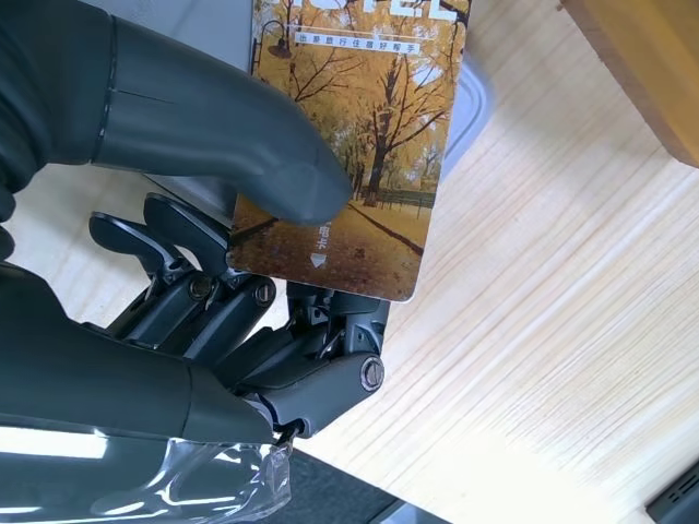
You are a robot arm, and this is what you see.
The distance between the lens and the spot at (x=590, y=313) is twenty-six centimetres.
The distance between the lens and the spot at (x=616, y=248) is twenty-five centimetres.
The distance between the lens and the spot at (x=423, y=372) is twenty-five centimetres.
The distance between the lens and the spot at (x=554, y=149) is twenty-three centimetres.
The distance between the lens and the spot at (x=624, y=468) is thirty centimetres.
